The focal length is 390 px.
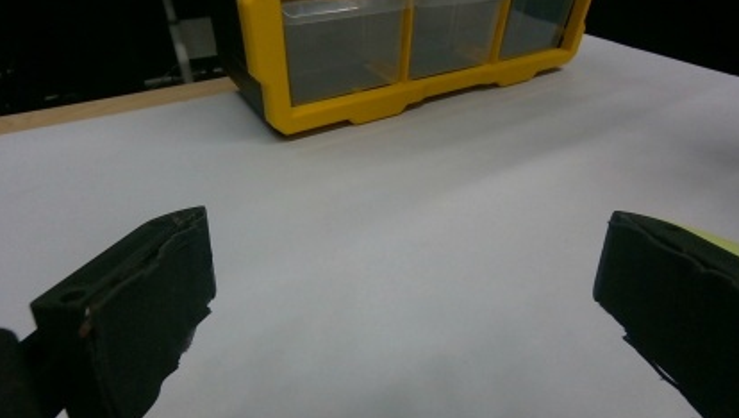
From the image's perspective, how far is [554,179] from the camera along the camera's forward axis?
0.988 feet

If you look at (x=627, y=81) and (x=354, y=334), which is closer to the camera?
(x=354, y=334)

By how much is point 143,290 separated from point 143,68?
176.4cm

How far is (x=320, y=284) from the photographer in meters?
0.215

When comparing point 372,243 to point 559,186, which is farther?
point 559,186

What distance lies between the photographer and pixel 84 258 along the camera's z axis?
8.76 inches

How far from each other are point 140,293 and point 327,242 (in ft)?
0.579

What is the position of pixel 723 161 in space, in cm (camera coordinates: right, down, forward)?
(30.1, -4.0, 32.8)

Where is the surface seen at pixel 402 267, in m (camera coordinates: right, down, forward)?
(0.019, 0.034, 0.226)

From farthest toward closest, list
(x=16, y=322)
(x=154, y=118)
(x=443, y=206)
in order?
(x=154, y=118) → (x=443, y=206) → (x=16, y=322)

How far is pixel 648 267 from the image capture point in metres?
0.075

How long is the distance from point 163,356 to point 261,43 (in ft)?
0.821

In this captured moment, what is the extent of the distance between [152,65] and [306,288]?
65.37 inches

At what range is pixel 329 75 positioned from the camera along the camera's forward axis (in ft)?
1.081

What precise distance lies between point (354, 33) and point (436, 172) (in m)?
0.133

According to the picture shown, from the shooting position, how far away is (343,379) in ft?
0.569

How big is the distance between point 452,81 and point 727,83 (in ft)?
1.164

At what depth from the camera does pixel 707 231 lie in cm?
25.9

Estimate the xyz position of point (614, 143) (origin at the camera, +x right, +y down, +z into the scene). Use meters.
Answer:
(0.220, -0.058, 0.347)

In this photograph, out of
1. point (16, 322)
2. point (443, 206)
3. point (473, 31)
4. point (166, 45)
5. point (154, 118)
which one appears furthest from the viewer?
point (166, 45)

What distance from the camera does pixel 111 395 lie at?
0.058 metres

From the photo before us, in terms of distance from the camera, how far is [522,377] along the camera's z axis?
0.176 meters

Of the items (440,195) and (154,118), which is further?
(154,118)
